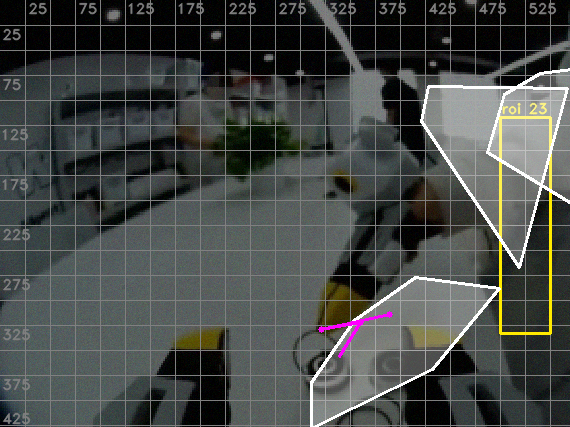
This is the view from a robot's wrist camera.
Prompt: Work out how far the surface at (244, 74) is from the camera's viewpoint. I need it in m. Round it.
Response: About 3.8 metres

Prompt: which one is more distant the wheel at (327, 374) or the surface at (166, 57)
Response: The surface at (166, 57)

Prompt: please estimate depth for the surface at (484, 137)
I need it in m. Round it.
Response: About 3.5 metres

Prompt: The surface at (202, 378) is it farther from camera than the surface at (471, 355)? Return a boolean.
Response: False

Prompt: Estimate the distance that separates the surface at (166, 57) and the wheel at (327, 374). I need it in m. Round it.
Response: About 3.6 metres

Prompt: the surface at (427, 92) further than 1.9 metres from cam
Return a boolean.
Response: True

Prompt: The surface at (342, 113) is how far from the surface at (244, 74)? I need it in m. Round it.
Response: About 2.4 metres

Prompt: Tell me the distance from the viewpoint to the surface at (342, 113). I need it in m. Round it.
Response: About 4.9 metres

